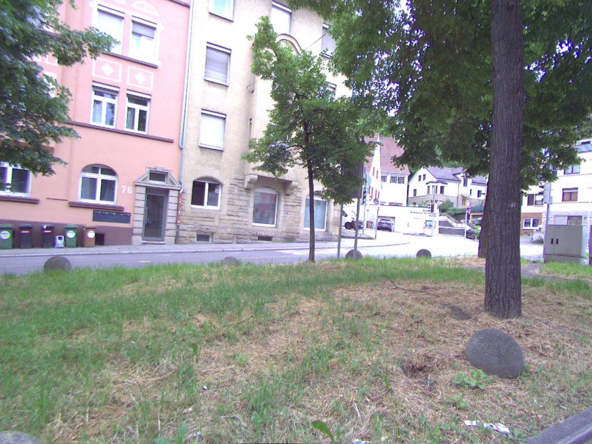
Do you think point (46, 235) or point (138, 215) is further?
point (138, 215)

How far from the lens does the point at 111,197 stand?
1599 centimetres

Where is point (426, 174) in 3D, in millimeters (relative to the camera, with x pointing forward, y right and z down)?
(73960, 25835, -9129)

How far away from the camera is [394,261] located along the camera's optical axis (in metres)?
9.94

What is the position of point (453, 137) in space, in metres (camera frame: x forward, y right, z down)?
(7.13, 3.00, -1.56)

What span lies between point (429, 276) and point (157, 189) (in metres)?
13.7

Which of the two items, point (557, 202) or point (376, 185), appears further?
point (376, 185)

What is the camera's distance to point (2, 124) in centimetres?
511

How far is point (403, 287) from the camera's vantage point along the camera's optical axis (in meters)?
6.12

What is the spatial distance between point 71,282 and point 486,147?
253 inches

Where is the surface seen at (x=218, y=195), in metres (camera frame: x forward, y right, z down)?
(18.88, -4.05, -1.34)

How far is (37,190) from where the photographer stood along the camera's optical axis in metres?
14.4

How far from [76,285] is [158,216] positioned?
40.7ft

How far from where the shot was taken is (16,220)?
1393cm

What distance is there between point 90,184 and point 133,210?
82.4 inches

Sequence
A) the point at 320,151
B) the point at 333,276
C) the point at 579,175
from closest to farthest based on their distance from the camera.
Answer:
the point at 333,276 → the point at 320,151 → the point at 579,175

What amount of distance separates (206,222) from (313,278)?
1266 cm

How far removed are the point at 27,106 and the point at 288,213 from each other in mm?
15788

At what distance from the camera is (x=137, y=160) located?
1640 cm

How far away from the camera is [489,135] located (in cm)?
516

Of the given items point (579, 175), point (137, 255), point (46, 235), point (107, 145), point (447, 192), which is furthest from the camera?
point (447, 192)

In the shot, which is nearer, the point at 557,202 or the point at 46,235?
the point at 46,235

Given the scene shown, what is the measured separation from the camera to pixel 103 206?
15698 millimetres
